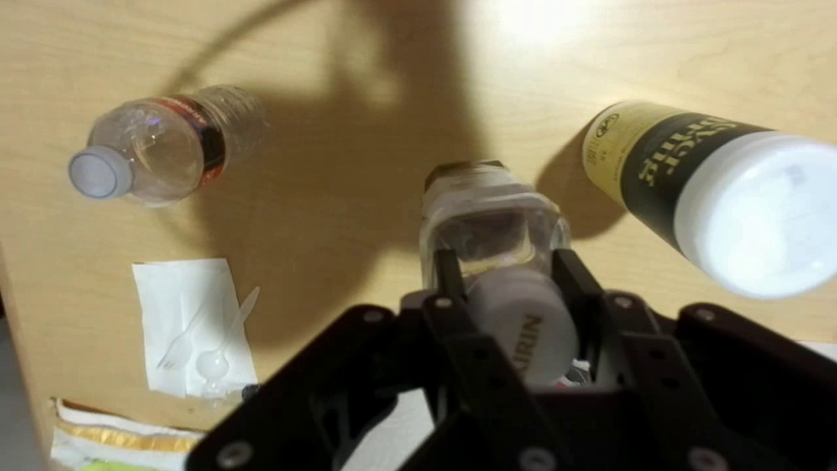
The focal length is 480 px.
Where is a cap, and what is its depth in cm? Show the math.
Position in the image: (100, 165)
Edges: (101, 146), (101, 198)
Size in the image = 198 - 146 = 52 px
Physical size ≈ 2.7 cm
Distance = focal length · physical size / size in the image = 480 · 2.7 / 52 = 24.9 cm
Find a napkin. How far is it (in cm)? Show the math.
Position in the image: (175, 283)
Edges: (143, 333), (230, 322)
Size in the image = √((230 - 143)² + (333 - 322)²) = 88 px
Physical size ≈ 9.6 cm
Distance = focal length · physical size / size in the image = 480 · 9.6 / 88 = 52.4 cm
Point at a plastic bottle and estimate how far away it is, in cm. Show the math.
Position in the image: (167, 141)
Edges: (158, 97), (177, 200)
Size in the image = √((177 - 158)² + (200 - 97)²) = 105 px
Physical size ≈ 6.2 cm
Distance = focal length · physical size / size in the image = 480 · 6.2 / 105 = 28.3 cm
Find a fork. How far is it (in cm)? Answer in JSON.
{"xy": [178, 354], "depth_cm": 51.9}
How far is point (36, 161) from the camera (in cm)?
44.8
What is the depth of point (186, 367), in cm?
52.5
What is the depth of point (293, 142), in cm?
44.0
